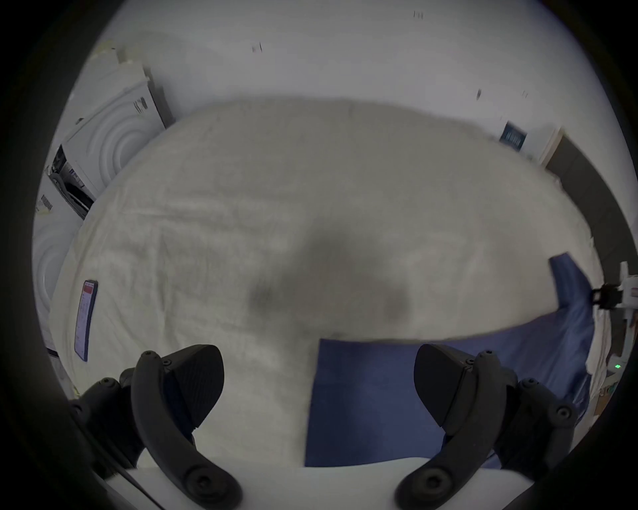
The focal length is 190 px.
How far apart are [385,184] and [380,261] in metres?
0.134

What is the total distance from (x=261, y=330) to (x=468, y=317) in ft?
0.719

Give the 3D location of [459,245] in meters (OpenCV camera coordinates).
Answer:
(0.183, -0.013, 0.203)

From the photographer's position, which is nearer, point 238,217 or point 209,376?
point 209,376

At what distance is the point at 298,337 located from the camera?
0.160m

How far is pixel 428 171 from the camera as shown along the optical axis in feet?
0.930

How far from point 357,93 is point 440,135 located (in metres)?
0.434

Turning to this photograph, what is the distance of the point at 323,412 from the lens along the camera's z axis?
0.126m

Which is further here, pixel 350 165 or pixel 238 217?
pixel 350 165

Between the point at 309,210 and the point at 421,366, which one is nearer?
the point at 421,366

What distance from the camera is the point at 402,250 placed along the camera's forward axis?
200mm

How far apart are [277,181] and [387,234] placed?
0.571 feet

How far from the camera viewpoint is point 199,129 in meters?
0.432

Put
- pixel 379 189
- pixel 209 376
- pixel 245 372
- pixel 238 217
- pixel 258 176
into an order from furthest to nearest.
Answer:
pixel 258 176 > pixel 379 189 > pixel 238 217 > pixel 245 372 > pixel 209 376

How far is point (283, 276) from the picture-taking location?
18.9 centimetres

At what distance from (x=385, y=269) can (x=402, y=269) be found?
0.020 m

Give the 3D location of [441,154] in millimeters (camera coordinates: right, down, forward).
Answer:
(271, -226, 324)

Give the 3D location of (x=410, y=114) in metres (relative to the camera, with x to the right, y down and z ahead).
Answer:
(0.306, -0.478, 0.471)

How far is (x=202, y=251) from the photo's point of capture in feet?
0.675

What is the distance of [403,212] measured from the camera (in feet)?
0.751

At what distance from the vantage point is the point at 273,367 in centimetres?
14.7

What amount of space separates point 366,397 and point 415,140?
491 mm

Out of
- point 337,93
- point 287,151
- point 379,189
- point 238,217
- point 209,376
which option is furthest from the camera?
point 337,93
